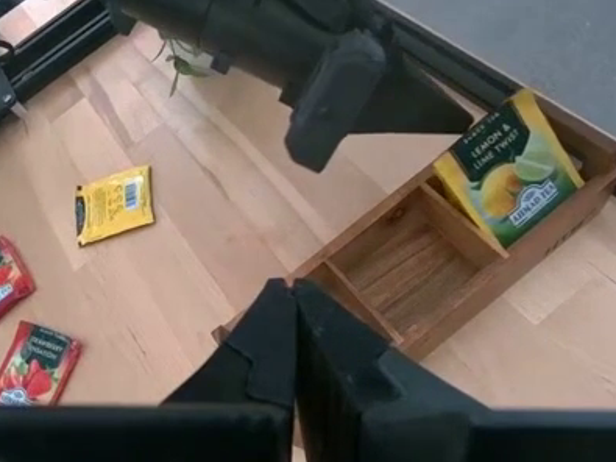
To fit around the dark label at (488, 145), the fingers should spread 2.8 centimeters.
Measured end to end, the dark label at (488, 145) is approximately 4.6 centimeters.
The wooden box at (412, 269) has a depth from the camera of 33.5 centimeters.
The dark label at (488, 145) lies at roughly 29.9 centimeters from the camera.
